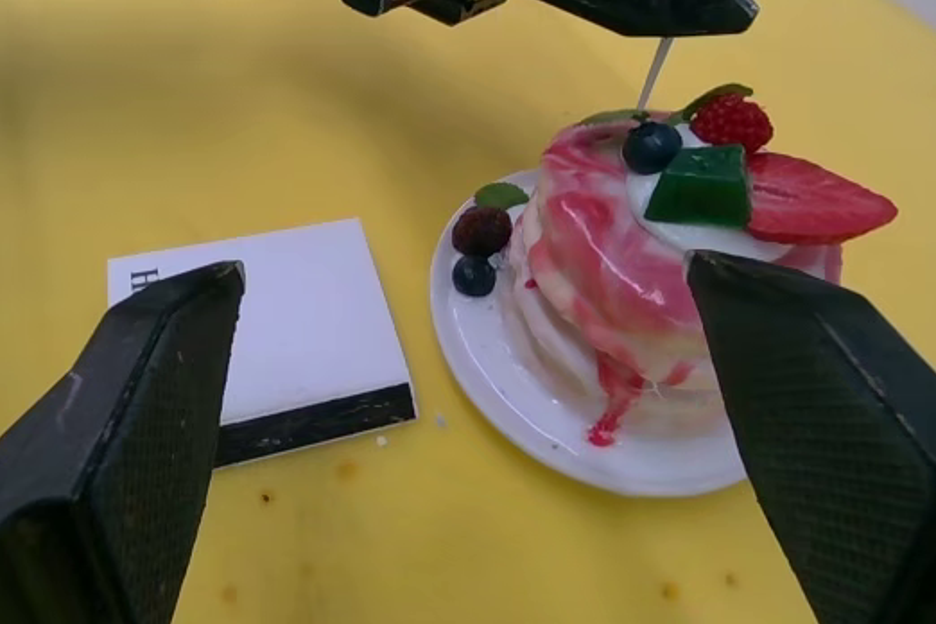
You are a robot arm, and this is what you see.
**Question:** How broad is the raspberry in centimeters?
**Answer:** 1.7 centimeters

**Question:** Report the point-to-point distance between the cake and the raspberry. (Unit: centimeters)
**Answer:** 3.8 centimeters

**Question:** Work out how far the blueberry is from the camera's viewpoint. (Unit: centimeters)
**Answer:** 17.3 centimeters

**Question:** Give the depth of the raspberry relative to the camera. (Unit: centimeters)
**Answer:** 17.3 centimeters

